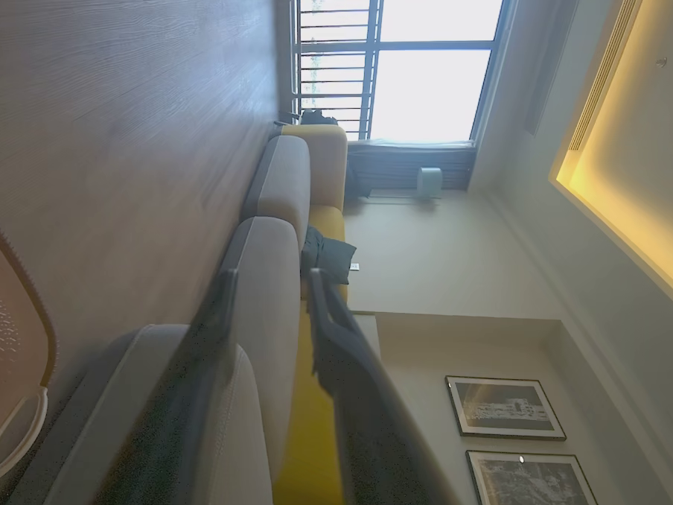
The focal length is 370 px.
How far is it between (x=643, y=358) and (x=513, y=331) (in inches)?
31.44

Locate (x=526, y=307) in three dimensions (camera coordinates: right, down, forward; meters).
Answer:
(1.392, 0.403, 2.935)

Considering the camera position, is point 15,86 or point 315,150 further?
point 315,150

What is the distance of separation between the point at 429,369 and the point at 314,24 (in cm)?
318.0

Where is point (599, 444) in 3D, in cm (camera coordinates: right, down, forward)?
(161.8, 118.6, 247.7)

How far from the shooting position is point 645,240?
298.6 centimetres

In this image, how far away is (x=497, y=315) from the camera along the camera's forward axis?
2.810 m

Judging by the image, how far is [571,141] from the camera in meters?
3.423

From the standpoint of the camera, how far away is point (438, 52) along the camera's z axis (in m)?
3.722

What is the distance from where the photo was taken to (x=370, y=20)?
3457 mm

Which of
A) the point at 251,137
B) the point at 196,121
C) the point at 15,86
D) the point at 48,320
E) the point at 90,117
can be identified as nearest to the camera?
the point at 48,320

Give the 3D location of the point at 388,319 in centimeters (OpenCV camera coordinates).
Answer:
(36.0, 47.8, 271.1)

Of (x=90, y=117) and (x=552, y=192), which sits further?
(x=552, y=192)

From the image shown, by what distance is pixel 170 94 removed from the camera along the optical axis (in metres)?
1.057

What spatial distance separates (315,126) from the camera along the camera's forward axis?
301.5 cm

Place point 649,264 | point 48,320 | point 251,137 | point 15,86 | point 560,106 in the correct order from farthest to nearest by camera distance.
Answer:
point 560,106 → point 649,264 → point 251,137 → point 15,86 → point 48,320

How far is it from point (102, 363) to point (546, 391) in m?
2.811

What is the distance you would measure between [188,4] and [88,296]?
1.056m

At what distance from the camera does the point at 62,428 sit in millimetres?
531

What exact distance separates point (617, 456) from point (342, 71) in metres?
3.700

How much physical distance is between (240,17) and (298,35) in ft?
5.598

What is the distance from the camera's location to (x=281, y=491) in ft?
4.504

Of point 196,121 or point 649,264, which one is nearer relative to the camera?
point 196,121
